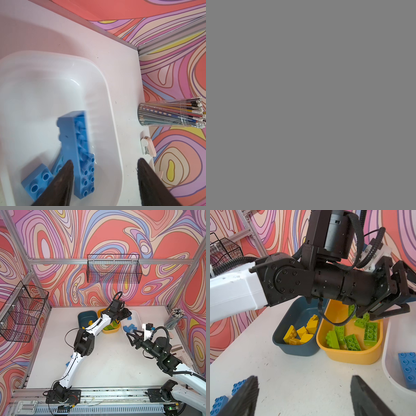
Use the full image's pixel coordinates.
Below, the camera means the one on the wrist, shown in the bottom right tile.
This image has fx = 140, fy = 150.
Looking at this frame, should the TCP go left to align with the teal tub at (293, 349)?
Yes

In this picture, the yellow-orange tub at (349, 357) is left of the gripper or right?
Right

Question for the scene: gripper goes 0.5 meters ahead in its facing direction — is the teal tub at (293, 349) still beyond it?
No

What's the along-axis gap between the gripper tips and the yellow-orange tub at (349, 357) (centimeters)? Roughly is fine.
About 18 centimeters

